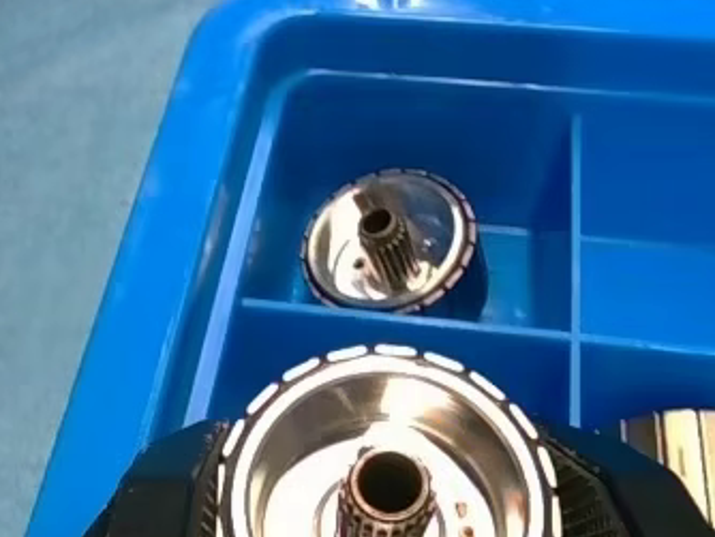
Estimate the camera's range to the roller at (386, 514). (in cm) Return JSON.
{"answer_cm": 8.0}
The point at (382, 281) — depth? (in cm) Return JSON.
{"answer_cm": 15.8}
I'd like the distance from the camera to the point at (202, 505). (in cm) Return JSON.
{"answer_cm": 8.0}
